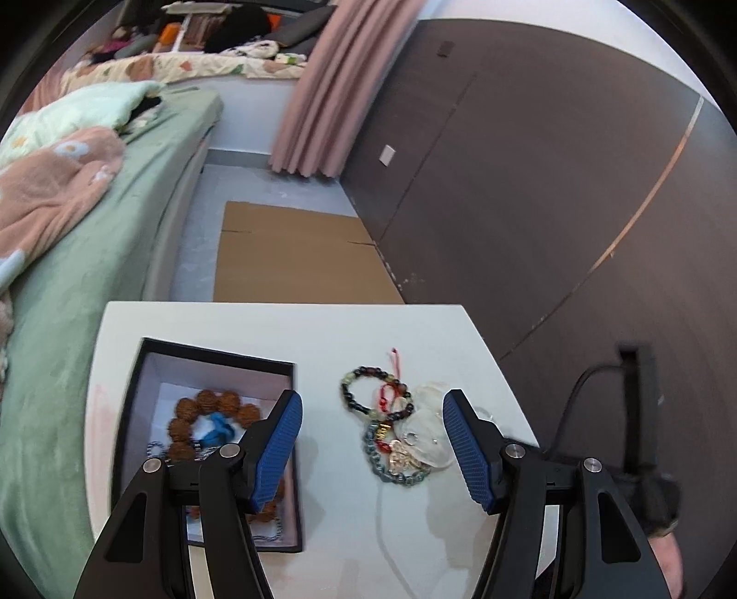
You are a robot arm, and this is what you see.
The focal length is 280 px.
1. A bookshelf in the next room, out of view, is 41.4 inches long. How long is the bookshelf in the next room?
41.4 inches
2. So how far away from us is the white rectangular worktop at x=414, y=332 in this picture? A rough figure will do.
It's about 0.32 m away.
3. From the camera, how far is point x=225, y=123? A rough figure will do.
1.06 m from the camera.
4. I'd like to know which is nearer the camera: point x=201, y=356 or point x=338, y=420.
Point x=201, y=356 is closest.
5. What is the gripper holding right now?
The gripper isn't holding anything; its jaws are open.
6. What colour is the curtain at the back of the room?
Dusty pink
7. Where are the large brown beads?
In the black-rimmed box
